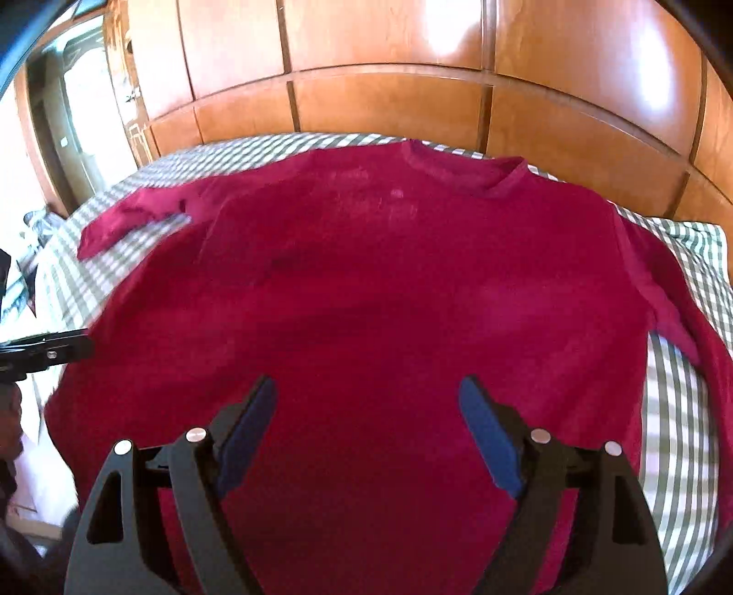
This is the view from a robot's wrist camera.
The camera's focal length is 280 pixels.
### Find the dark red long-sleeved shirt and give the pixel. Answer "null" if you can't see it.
<367, 284>

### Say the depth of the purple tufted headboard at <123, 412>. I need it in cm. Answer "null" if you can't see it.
null

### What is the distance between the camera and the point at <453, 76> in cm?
30.9 centimetres

